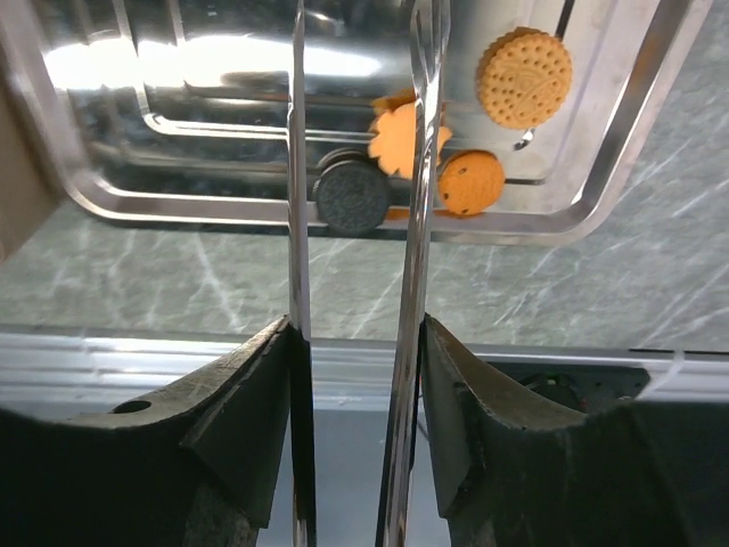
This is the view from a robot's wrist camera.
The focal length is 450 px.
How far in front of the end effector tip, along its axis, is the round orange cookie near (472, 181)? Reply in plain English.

The forward offset of the round orange cookie near (472, 181) from the gripper's fingertips along the tool axis is 0.136 metres.

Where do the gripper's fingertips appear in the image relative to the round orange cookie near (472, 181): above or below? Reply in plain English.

The gripper's fingertips appear below the round orange cookie near (472, 181) in the image.

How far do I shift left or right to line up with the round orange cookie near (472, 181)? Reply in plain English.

I need to move sideways to line up with the round orange cookie near (472, 181), and the move is 0.065 metres to the right.

